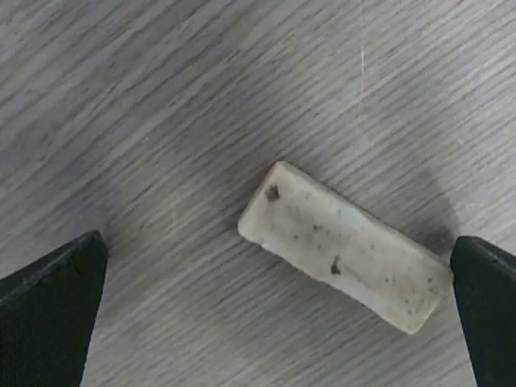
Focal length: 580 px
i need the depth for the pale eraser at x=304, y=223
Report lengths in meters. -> 0.147
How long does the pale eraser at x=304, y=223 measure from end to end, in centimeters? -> 5.6
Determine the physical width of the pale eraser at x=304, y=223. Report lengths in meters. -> 0.021
